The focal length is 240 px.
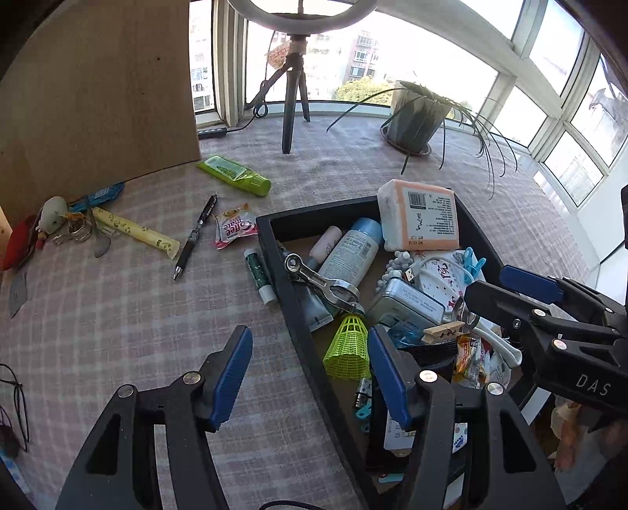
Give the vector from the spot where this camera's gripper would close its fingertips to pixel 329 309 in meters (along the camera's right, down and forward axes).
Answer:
(0.019, 0.008, 0.103)

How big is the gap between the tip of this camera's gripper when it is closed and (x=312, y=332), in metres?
0.118

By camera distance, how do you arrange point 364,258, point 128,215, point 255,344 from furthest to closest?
point 128,215 > point 364,258 > point 255,344

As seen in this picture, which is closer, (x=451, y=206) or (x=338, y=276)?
(x=338, y=276)

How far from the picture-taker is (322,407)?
0.188 metres

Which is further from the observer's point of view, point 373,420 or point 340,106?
point 340,106

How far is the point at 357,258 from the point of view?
0.879 ft

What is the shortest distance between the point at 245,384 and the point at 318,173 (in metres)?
0.327

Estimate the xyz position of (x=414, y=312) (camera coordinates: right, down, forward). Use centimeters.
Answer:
(9.4, 4.2, 20.1)

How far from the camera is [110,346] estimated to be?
20.1cm

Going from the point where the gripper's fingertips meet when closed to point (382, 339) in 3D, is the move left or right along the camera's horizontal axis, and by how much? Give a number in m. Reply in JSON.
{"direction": "right", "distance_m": 0.033}

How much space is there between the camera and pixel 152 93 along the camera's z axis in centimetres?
24.4

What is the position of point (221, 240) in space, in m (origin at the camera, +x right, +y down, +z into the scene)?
(-0.112, -0.032, 0.288)

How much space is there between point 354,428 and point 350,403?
0.090 ft

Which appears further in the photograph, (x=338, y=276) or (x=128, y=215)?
(x=128, y=215)

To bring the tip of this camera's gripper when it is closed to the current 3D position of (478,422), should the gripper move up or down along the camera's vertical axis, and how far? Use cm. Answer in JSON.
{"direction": "down", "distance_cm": 1.7}

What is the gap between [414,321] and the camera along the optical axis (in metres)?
0.208

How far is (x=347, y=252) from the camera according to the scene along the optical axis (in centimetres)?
27.1

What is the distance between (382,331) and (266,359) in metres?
0.159

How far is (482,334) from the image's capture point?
223mm

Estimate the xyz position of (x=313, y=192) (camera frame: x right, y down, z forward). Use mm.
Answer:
(4, -111, 354)

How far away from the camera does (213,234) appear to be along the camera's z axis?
0.973ft

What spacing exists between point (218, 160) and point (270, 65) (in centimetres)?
19.6

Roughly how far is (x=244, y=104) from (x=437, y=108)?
1.328 ft

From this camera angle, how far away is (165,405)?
6.2cm

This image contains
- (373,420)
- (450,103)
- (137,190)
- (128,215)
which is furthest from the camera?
(450,103)

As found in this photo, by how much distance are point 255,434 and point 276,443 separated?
22 millimetres
